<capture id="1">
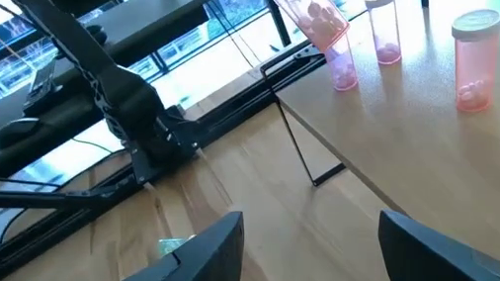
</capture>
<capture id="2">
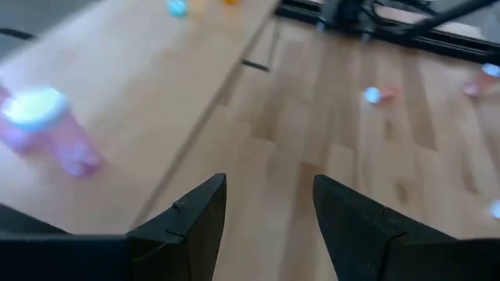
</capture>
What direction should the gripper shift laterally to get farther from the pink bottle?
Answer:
right
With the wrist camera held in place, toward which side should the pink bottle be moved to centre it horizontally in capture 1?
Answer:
left
